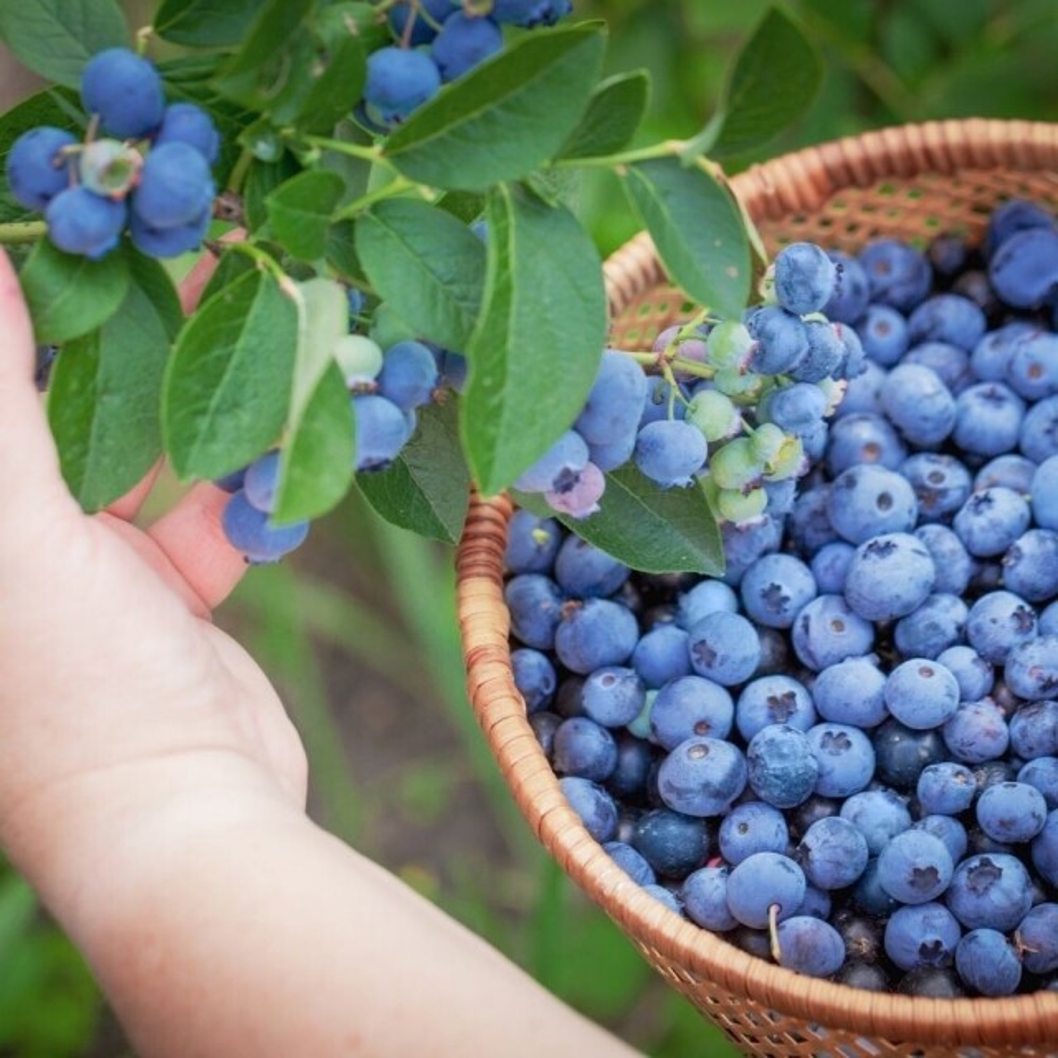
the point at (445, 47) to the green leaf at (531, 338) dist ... 6.2 cm.
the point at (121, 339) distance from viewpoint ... 42.2 cm.
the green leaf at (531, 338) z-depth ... 39.3 cm.
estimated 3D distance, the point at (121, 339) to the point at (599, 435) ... 9.7 cm.
